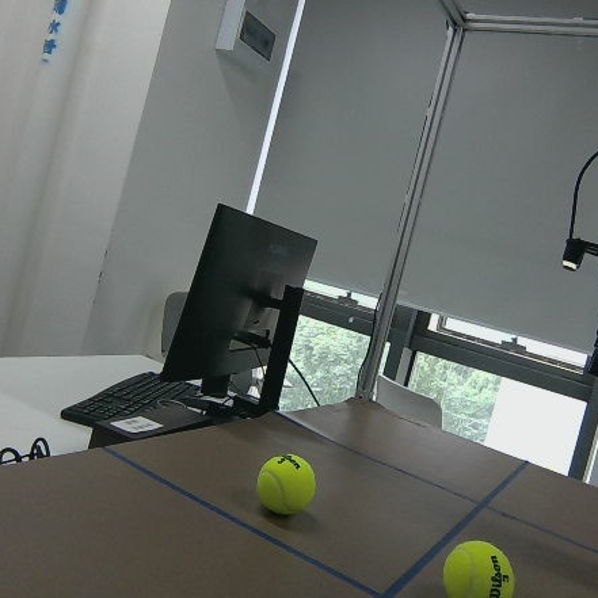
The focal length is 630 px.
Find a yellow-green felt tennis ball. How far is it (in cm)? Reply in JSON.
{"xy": [286, 479], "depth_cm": 71.4}
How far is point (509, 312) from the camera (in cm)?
257.5
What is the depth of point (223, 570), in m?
0.578
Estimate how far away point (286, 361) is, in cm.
127.9
